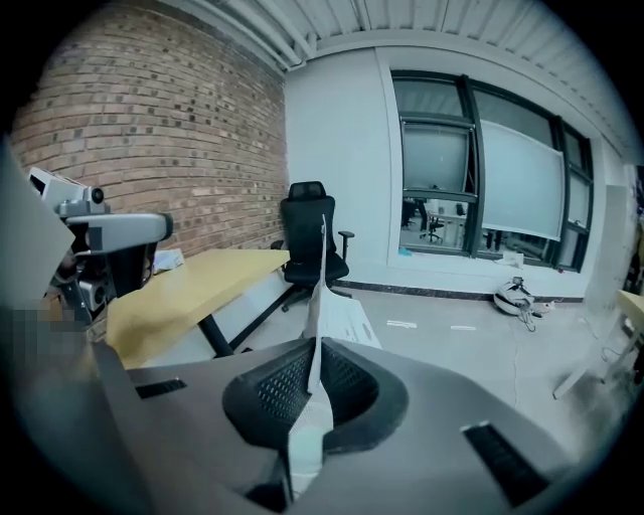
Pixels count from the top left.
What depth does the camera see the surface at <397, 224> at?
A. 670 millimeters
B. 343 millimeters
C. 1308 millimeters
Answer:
C
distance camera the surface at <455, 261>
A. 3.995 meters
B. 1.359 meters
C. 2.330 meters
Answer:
B
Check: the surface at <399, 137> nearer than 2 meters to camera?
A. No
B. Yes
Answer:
B
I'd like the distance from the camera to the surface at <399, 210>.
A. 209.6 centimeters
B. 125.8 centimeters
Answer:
B
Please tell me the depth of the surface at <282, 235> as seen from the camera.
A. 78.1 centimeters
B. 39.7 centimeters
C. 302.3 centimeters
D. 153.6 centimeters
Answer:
D
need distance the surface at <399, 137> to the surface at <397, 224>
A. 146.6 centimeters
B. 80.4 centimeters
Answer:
B
